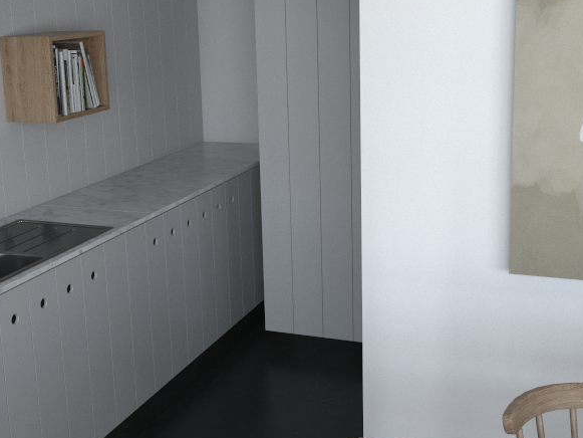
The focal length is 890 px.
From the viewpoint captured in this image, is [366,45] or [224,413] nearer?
[366,45]

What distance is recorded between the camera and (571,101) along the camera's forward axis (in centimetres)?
245

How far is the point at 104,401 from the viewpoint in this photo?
3.41 m

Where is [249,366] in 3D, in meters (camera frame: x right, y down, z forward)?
(-0.20, 0.71, 4.31)

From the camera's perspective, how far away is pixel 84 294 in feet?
10.6

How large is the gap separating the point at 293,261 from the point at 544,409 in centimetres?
249

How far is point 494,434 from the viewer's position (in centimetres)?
285

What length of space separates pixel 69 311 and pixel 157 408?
854 millimetres

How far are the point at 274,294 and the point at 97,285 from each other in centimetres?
127

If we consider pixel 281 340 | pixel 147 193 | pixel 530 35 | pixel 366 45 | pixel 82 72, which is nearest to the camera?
pixel 530 35

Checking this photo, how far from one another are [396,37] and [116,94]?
2.09 metres

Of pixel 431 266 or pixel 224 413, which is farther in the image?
pixel 224 413

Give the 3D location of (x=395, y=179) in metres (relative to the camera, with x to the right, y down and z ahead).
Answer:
(0.32, -0.12, 2.75)

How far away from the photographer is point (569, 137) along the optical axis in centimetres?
248

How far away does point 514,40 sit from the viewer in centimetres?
252

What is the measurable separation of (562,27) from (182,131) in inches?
116

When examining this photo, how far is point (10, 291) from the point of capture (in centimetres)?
283

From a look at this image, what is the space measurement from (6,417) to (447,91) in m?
1.72

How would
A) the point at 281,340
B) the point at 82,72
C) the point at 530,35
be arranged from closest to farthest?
the point at 530,35 → the point at 82,72 → the point at 281,340

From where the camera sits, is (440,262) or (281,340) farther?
(281,340)

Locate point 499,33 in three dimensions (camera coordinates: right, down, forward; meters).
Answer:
(0.59, -0.53, 2.53)

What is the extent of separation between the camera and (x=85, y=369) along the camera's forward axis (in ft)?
10.7

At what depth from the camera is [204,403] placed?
3942 mm
